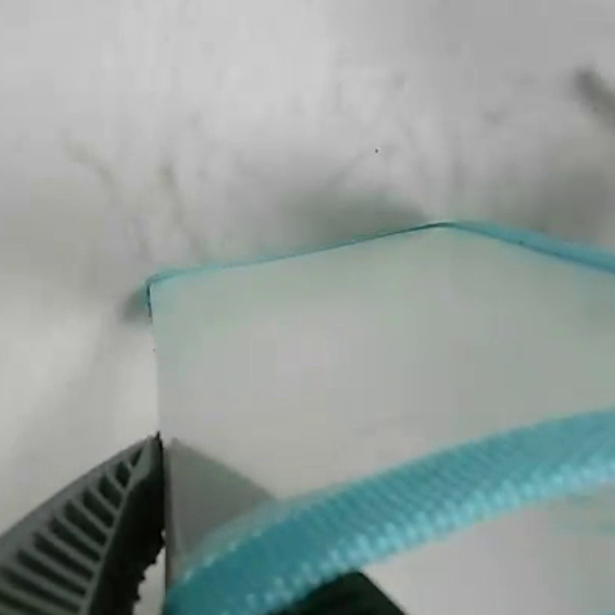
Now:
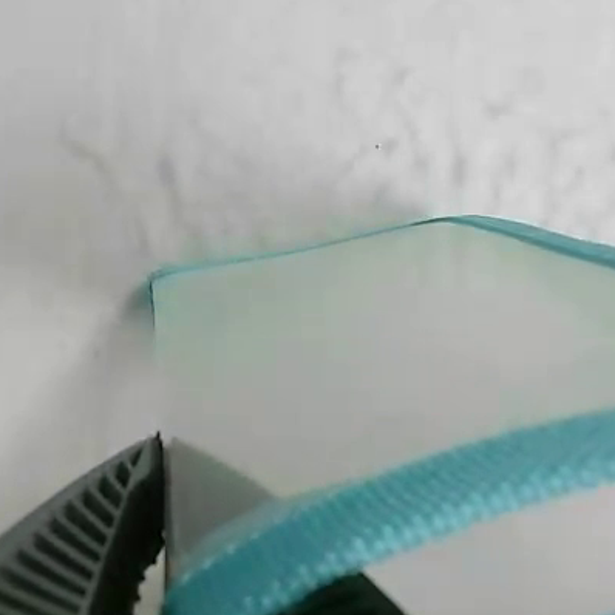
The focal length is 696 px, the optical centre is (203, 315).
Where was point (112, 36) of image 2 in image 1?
[113, 42]
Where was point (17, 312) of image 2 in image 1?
[18, 315]
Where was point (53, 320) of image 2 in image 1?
[54, 323]
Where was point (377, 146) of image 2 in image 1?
[376, 151]
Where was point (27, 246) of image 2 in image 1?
[28, 249]
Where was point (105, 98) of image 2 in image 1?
[107, 103]
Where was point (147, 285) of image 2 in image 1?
[145, 288]
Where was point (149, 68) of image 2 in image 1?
[150, 74]
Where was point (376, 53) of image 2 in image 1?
[375, 60]
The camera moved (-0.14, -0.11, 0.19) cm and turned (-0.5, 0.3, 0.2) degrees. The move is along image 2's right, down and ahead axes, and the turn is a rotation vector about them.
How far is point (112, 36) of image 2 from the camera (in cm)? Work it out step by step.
In image 1: (113, 42)
Lens distortion: small
With the camera's turn undone = (113, 42) rotated by (0.5, -0.3, -0.2) degrees = (108, 35)
Disparity in x = 108 - 112 = -4 px, too small to triangulate
Depth ~ 28.9 cm
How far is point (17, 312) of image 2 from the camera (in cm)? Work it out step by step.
In image 1: (18, 315)
Lens distortion: small
With the camera's turn undone = (18, 315) rotated by (0.5, -0.3, -0.2) degrees = (14, 310)
Disparity in x = 14 - 17 = -3 px, too small to triangulate
Depth ~ 28.4 cm
